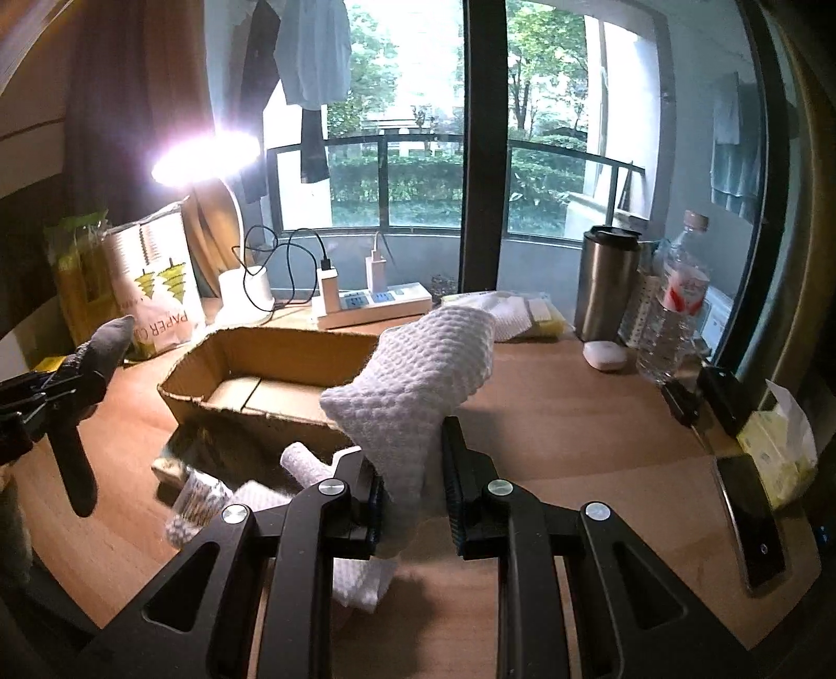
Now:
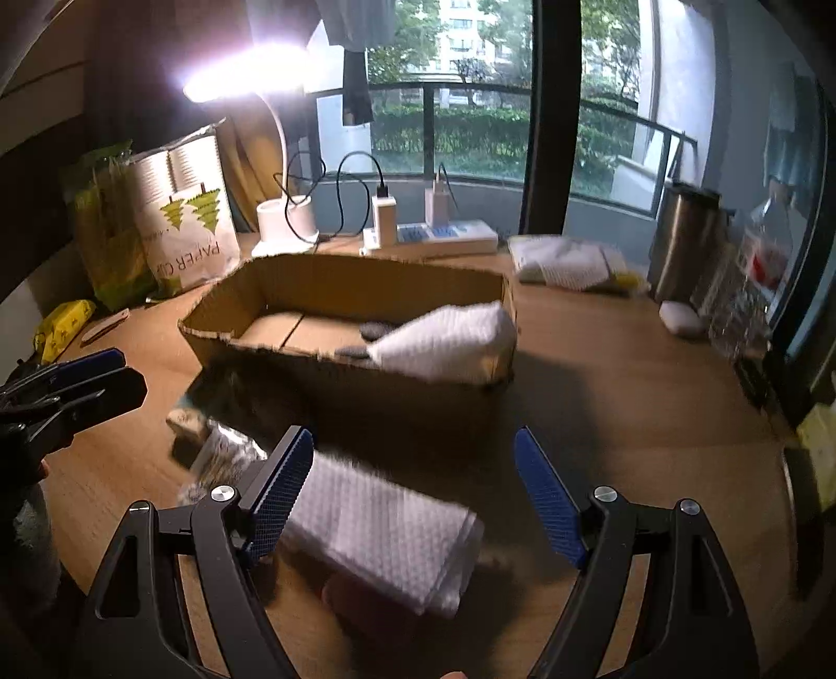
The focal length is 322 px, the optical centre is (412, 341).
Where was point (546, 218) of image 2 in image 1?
[480, 272]
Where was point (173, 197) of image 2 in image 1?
[145, 270]
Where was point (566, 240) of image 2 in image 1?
[492, 295]
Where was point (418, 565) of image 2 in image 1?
[343, 570]
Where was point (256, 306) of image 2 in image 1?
[221, 372]
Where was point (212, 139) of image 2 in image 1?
[178, 215]
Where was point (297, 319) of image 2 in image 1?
[254, 383]
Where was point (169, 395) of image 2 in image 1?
[151, 446]
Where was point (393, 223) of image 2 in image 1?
[335, 292]
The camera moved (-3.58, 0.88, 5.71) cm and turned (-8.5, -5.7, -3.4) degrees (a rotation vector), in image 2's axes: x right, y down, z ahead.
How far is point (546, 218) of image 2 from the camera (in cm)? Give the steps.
Same point in image 1: (480, 272)
Lens distortion: too large to triangulate
Estimated depth ≈ 49.4 cm
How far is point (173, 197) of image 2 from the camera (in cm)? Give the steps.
Same point in image 1: (145, 270)
Lens distortion: too large to triangulate
Estimated depth ≈ 30.4 cm
